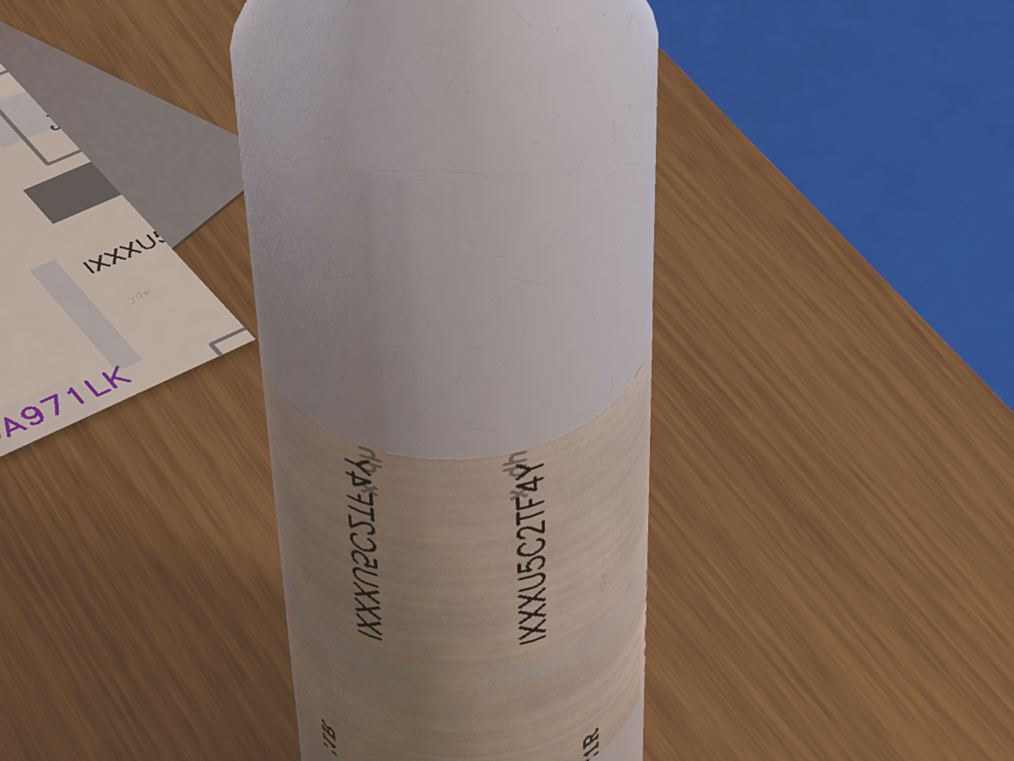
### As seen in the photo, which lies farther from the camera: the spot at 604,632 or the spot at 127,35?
spot at 127,35

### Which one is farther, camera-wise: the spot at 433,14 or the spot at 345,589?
spot at 345,589

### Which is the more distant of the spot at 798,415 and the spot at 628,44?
spot at 798,415

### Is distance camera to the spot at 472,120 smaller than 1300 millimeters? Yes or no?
yes

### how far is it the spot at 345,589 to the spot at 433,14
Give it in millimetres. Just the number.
158

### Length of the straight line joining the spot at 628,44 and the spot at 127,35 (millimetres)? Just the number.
433

